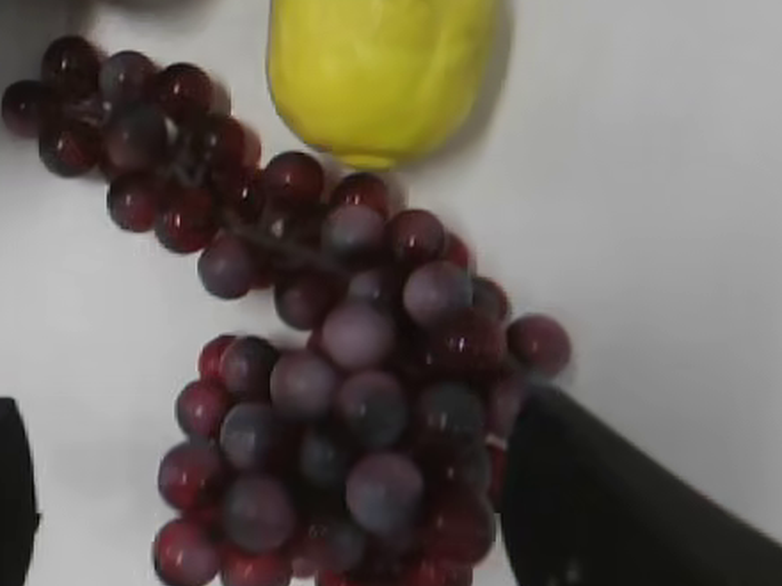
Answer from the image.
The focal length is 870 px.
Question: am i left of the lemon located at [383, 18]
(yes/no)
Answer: Yes

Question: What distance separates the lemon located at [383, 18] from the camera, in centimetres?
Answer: 22.0 cm

